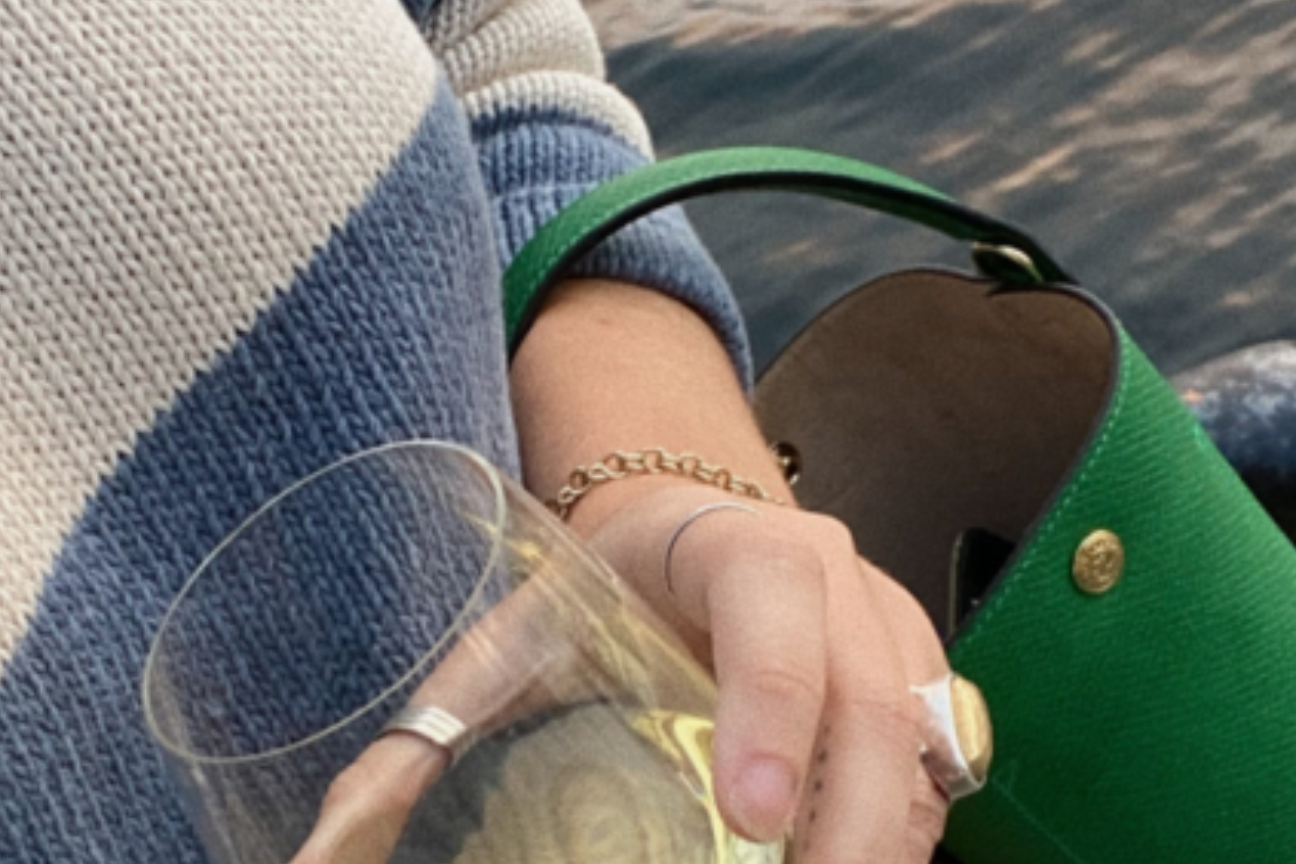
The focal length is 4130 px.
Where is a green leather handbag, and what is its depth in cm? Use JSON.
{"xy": [1089, 611], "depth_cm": 92.3}
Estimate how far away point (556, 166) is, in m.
0.917
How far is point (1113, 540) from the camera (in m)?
0.924
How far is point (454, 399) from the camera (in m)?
0.814
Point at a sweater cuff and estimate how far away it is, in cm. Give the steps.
Location: (568, 170)
Opposite edges: (479, 105), (752, 350)
Size in the image = sqrt((752 - 479)^2 + (350 - 105)^2) = 367 px
Actual size: about 8.2 cm
Distance = focal length * actual size / size in the image = 4130 * 8.2 / 367 = 92.3 cm
